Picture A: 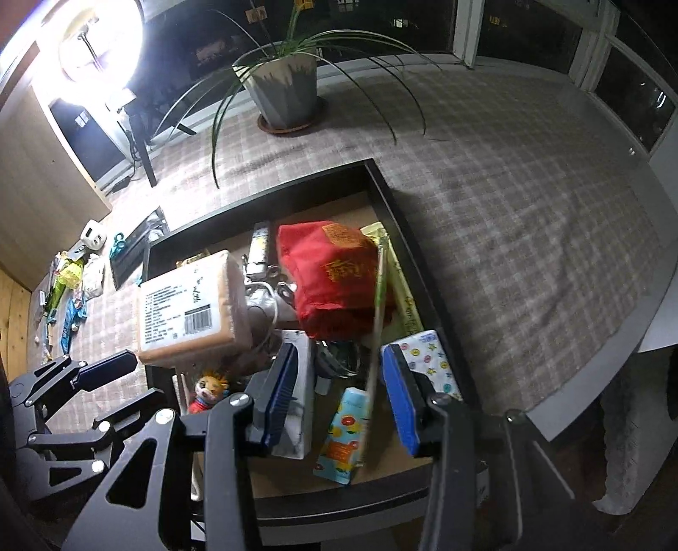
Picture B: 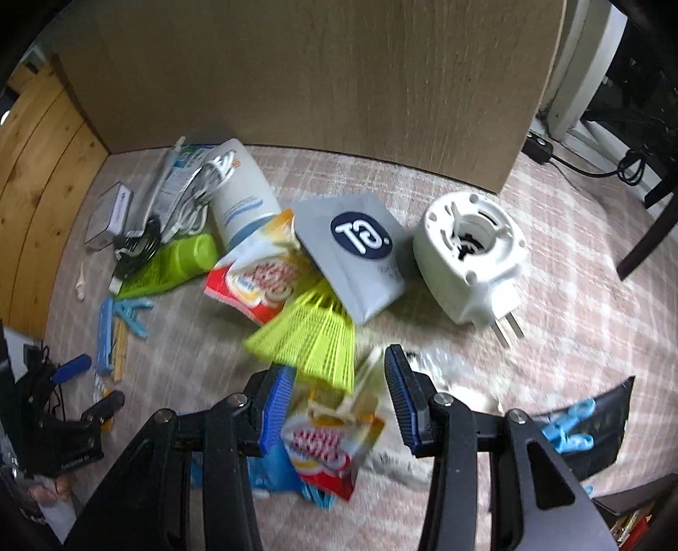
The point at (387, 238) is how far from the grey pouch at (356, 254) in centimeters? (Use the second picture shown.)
2.9 cm.
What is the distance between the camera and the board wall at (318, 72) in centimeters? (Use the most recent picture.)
12.3 cm.
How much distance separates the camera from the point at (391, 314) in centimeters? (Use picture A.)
24.8 cm.
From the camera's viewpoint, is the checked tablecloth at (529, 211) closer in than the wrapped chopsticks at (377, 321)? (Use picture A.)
Nope.
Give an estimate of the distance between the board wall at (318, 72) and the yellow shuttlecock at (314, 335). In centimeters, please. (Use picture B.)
15.6 cm.
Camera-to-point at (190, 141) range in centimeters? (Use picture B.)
21.7 cm.
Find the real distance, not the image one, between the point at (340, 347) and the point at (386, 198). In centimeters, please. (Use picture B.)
11.0 cm.
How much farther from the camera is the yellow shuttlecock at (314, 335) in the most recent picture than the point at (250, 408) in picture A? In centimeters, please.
3.8 cm.
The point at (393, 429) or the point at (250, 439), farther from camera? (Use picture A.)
The point at (393, 429).
